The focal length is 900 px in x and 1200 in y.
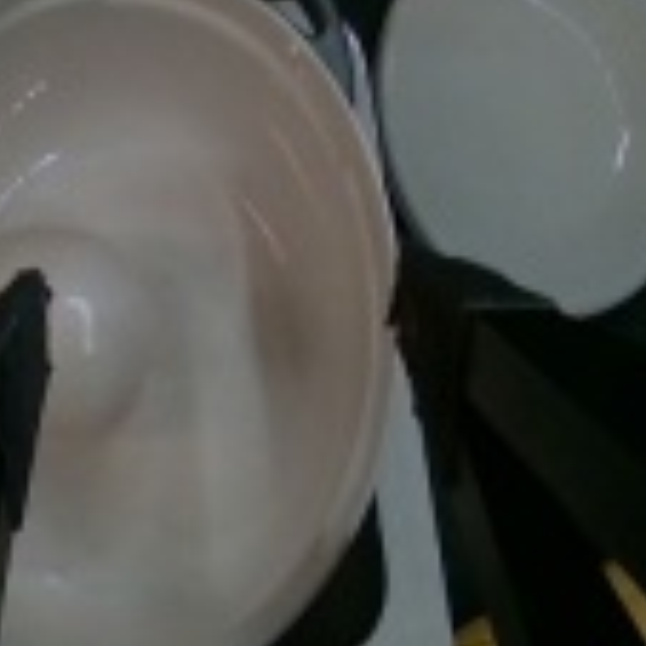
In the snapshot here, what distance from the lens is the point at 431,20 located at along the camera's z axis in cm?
29.9

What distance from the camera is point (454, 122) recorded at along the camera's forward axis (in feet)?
0.965

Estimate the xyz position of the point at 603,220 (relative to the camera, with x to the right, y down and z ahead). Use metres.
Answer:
(0.087, -0.025, 0.296)

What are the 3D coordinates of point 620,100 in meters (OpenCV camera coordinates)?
(0.096, -0.055, 0.307)

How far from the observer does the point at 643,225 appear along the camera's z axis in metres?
0.296

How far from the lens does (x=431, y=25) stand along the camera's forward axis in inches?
11.74

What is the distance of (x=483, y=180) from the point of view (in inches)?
11.52

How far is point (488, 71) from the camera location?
30.1cm

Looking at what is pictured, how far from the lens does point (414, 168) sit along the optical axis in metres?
0.287

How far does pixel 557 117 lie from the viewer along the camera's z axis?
303mm

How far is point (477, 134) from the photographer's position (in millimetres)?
295
